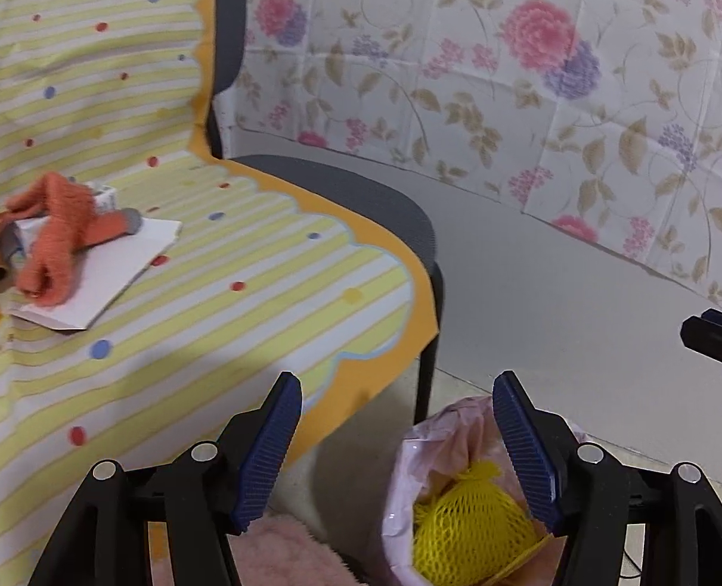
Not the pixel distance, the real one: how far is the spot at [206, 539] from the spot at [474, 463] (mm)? 437 mm
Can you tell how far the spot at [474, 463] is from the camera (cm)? 41.5 cm
